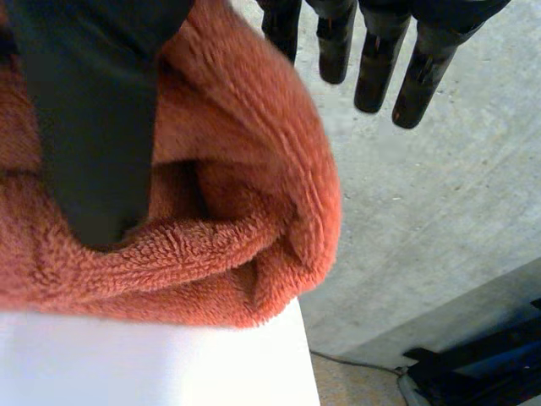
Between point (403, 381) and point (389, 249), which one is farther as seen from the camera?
point (403, 381)

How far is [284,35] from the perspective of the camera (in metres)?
0.149

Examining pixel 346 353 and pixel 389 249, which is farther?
pixel 346 353

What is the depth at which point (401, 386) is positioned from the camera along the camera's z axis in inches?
55.66

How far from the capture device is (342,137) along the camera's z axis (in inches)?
23.83

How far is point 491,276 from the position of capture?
94.3 cm

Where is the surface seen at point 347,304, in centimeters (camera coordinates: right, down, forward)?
(23.2, 30.3, 96.1)

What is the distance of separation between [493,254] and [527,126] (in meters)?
0.392

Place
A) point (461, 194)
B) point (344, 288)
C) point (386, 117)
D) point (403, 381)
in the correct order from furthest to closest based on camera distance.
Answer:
point (403, 381) → point (344, 288) → point (461, 194) → point (386, 117)

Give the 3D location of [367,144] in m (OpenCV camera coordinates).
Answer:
(0.185, -0.104, 0.619)

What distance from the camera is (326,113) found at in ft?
1.881

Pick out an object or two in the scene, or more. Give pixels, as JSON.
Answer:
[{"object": "orange towel", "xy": [237, 212]}]

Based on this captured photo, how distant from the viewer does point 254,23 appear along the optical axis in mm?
477

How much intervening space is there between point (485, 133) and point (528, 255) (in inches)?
19.07

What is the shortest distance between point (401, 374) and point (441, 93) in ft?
4.288

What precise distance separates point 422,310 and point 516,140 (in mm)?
599

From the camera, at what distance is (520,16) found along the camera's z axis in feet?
1.660

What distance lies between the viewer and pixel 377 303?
972 mm
